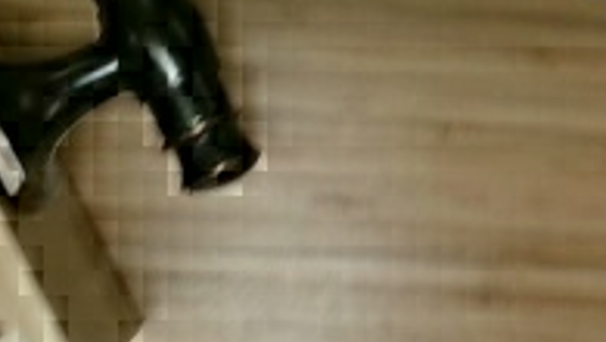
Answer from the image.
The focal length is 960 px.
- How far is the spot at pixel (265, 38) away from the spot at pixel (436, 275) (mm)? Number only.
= 104
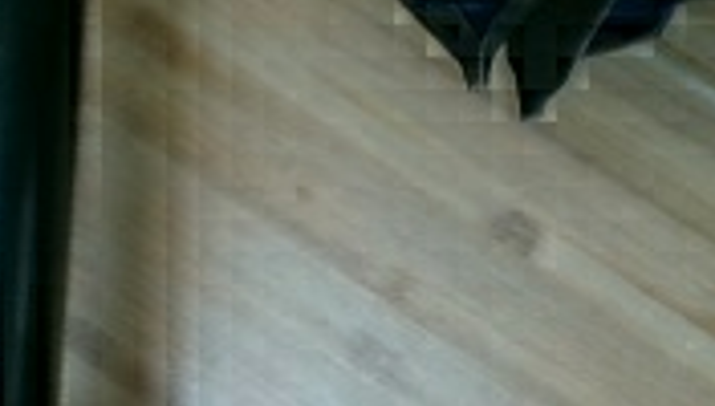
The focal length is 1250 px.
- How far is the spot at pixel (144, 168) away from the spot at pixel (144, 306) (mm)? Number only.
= 27
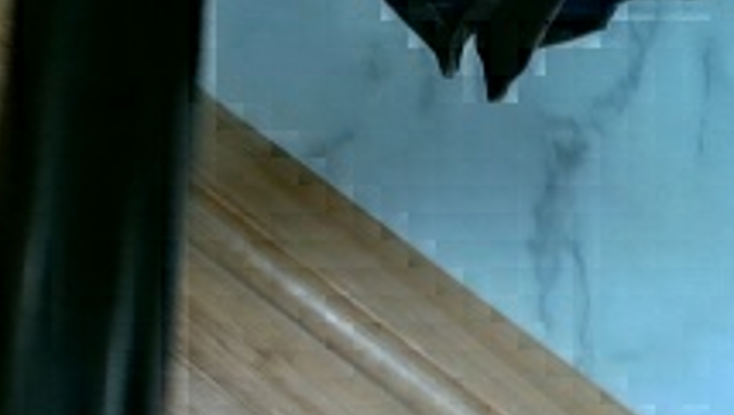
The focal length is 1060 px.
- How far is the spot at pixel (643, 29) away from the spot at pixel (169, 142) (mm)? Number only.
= 149
